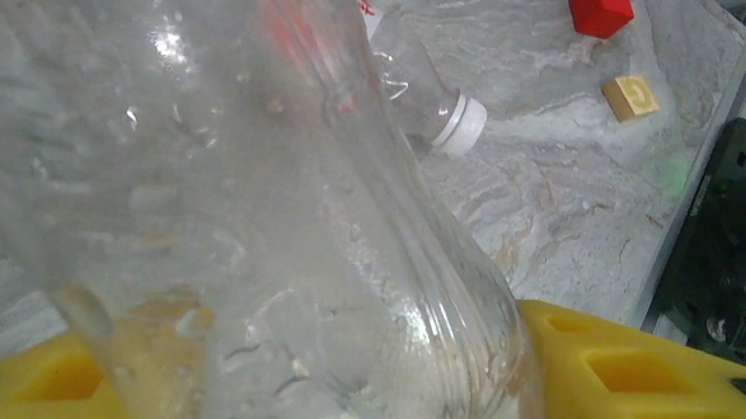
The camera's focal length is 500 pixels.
Input: Because of the yellow block seen at [630, 98], which side of the frame is the safe lane, right or left?
A: left
B: right
Output: A
Input: Which way should the yellow block seen at [630, 98] slide to get closer to the centre of the photo, left or right?
A: right
B: left
Output: B
